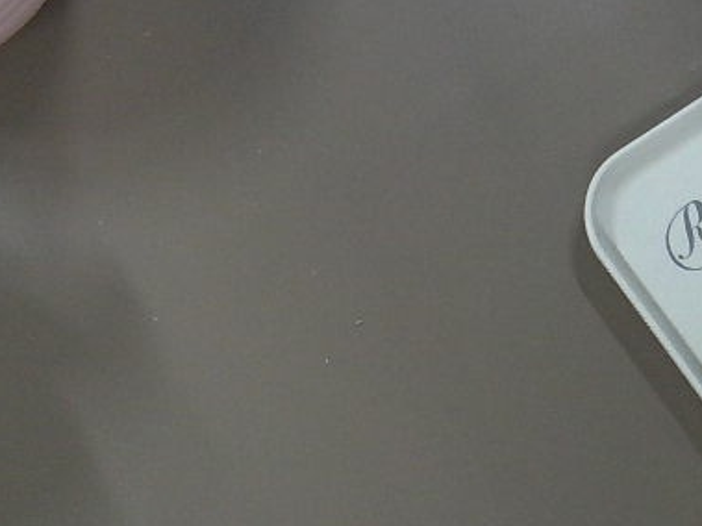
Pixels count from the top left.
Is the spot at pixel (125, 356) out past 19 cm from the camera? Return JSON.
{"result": true}
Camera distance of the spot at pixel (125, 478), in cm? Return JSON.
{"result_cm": 37.4}
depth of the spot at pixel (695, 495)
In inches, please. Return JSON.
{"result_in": 14.1}
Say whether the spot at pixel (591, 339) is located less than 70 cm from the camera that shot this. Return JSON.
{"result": true}
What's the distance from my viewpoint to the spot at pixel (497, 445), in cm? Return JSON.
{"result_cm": 36.6}
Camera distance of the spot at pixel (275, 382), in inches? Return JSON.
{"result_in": 14.9}
